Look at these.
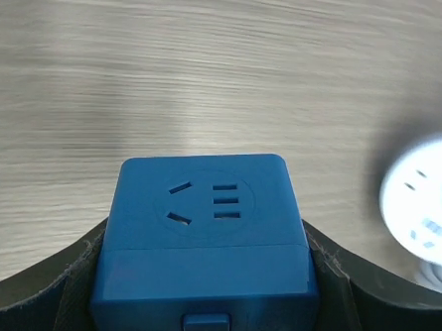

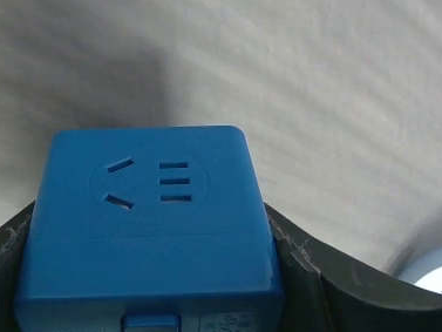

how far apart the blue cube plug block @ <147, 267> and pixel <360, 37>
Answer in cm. 15
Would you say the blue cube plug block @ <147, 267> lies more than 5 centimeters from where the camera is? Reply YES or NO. YES.
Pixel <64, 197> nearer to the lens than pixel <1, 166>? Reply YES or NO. YES.
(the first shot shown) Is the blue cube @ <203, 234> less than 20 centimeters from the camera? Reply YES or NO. YES.
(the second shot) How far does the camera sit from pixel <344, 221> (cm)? 26
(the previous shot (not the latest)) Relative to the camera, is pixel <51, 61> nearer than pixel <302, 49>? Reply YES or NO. YES.
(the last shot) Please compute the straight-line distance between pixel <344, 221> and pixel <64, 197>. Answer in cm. 19
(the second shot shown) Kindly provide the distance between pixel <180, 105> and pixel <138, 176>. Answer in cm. 6
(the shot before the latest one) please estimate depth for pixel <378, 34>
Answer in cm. 30
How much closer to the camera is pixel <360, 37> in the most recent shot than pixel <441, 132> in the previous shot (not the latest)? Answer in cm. 15
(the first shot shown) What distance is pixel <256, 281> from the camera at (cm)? 10
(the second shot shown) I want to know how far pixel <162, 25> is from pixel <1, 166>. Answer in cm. 7
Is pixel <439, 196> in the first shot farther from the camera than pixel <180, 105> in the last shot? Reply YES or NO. YES.
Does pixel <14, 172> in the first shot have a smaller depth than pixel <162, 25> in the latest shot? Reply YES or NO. NO.
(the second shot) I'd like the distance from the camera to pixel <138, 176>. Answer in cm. 12
